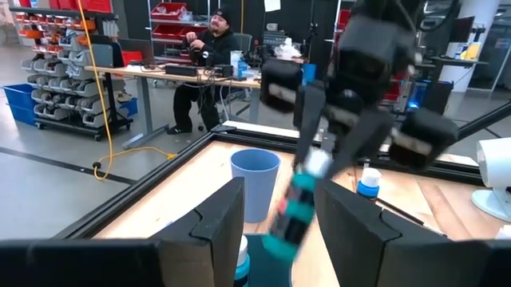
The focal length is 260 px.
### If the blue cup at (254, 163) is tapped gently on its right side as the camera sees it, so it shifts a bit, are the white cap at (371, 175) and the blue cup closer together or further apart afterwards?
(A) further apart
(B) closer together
(A) further apart

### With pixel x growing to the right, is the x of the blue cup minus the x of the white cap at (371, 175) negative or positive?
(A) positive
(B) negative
(B) negative

